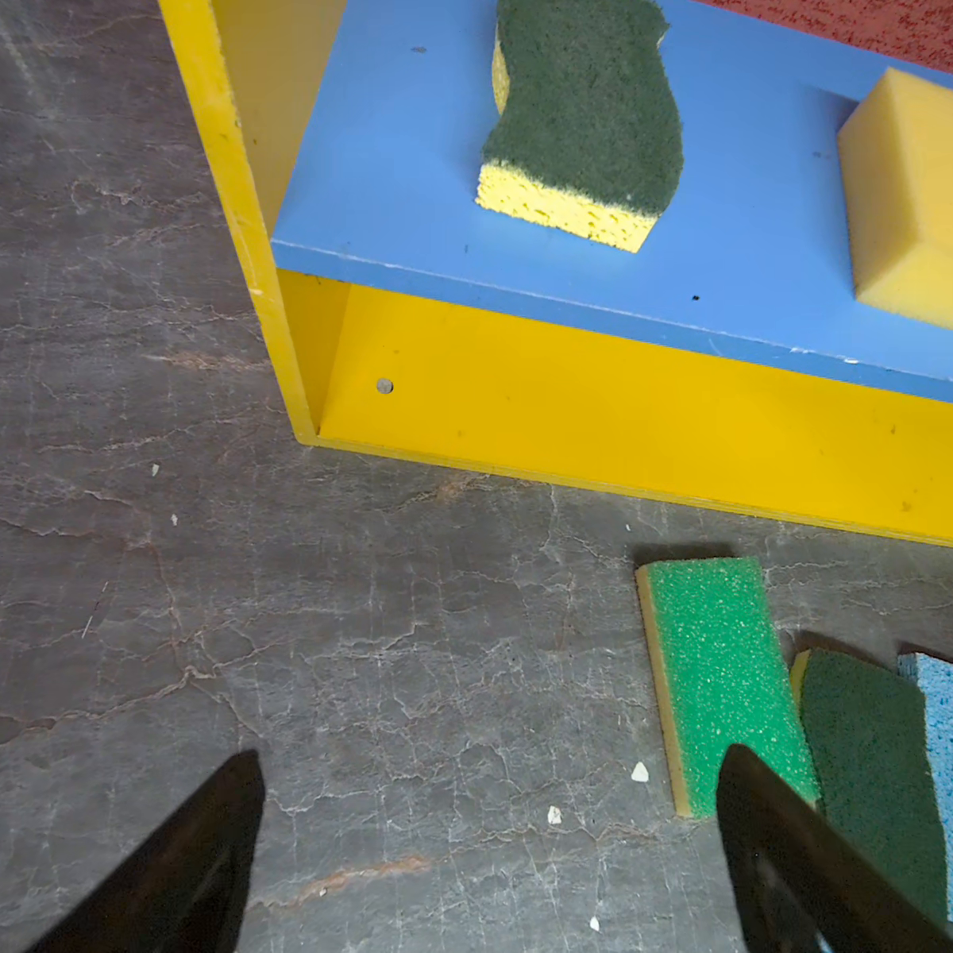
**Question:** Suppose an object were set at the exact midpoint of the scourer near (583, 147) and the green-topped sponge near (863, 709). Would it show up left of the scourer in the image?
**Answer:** no

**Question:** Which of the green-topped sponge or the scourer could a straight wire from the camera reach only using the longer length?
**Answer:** the green-topped sponge

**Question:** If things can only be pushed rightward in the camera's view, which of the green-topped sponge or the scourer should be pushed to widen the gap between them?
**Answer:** the green-topped sponge

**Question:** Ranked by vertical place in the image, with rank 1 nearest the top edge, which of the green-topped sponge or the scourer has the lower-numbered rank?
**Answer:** the scourer

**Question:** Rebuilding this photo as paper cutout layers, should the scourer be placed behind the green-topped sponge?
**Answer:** no

